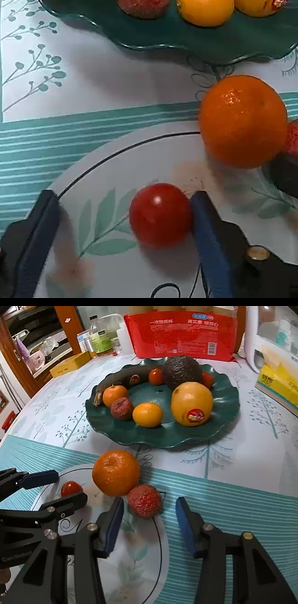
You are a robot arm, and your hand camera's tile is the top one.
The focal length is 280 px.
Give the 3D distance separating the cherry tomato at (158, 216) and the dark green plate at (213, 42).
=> 10.6 cm
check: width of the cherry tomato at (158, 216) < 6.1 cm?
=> Yes
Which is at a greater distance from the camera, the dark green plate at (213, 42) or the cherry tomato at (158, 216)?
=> The dark green plate
